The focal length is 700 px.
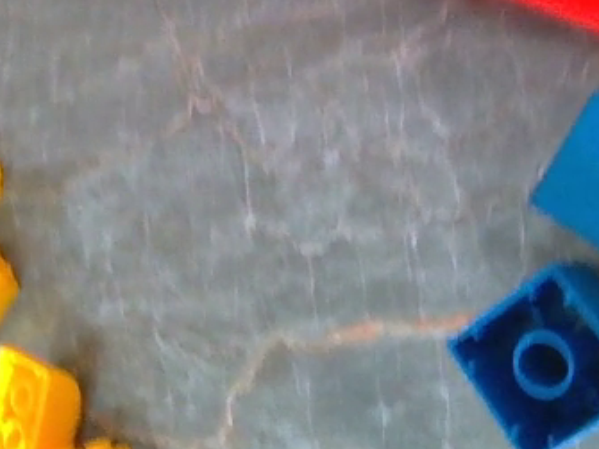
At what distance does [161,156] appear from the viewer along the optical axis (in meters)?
0.276

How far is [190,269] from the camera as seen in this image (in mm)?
265

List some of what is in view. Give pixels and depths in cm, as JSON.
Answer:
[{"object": "blue brick", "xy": [560, 360], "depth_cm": 16.1}]

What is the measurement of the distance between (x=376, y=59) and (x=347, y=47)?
1.2 centimetres

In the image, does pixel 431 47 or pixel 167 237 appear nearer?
pixel 431 47

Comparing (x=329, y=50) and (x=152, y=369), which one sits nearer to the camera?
(x=329, y=50)

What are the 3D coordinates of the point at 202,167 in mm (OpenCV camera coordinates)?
(-36, -22, 264)

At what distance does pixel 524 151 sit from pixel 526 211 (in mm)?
17

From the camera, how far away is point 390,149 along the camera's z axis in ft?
0.722

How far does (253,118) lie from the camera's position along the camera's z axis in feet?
0.824

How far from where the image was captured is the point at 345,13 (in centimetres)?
23.1

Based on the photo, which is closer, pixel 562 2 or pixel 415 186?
pixel 562 2

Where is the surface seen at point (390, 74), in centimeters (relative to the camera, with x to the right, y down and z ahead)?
(2.9, -4.8, 22.1)

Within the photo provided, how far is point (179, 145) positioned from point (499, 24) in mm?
130

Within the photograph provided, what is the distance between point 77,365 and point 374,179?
0.509 feet

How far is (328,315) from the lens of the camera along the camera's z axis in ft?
0.760

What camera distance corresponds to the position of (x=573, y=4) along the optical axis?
15.9cm

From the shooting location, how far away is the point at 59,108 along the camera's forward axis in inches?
12.27
